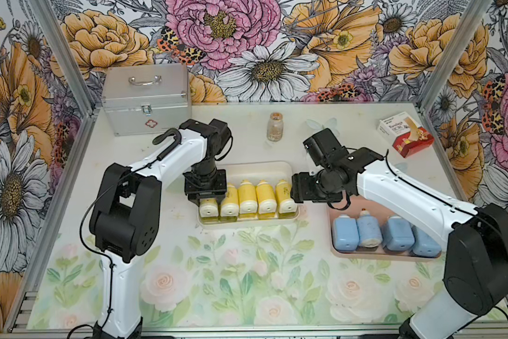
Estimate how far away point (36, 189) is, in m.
0.968
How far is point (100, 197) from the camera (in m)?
0.553
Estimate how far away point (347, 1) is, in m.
0.987
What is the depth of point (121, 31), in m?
1.055
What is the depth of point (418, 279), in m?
0.863
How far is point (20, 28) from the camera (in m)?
0.902
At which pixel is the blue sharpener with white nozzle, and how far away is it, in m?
(369, 232), 0.846 m
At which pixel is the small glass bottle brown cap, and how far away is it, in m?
(275, 132), 1.118 m
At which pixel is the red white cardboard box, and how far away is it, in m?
(409, 138), 1.094 m
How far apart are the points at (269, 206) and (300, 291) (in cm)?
21.2
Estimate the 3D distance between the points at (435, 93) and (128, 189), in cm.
107.9
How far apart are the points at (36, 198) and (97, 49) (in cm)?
47.4
